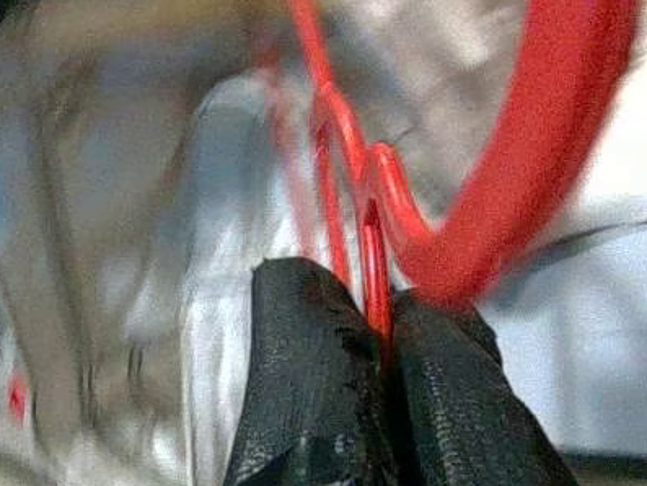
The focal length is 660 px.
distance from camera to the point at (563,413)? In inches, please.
~8.4 in.
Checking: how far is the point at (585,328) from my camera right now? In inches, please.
~8.9 in.
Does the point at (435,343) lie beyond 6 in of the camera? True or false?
False.
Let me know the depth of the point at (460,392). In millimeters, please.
~66 mm.
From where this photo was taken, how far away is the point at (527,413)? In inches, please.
~2.6 in.
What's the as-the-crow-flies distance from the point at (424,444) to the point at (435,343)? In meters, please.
~0.013 m.
